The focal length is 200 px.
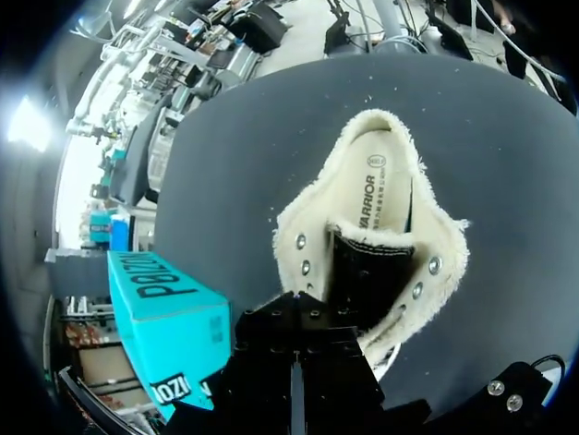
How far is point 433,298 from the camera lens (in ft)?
0.220

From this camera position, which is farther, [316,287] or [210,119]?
[210,119]

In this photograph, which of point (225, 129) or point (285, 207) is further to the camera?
point (225, 129)

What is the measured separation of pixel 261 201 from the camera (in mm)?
254

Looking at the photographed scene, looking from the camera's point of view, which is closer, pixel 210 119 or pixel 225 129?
pixel 225 129

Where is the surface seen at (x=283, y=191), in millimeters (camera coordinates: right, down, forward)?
(-8, -31, 237)

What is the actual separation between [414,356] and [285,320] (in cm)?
16.6

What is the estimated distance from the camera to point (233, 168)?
29.7cm

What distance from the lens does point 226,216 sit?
290 mm

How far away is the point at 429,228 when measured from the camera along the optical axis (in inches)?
3.41

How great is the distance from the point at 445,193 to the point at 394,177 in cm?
6.1

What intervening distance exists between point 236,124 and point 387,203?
288mm

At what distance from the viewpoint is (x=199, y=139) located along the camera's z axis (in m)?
0.385

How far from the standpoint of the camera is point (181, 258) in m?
0.367

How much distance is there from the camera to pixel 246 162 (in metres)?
0.281

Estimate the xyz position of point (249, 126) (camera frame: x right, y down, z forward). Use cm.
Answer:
(-6.6, -15.0, 29.2)

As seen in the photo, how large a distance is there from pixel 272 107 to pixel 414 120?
20.4 cm
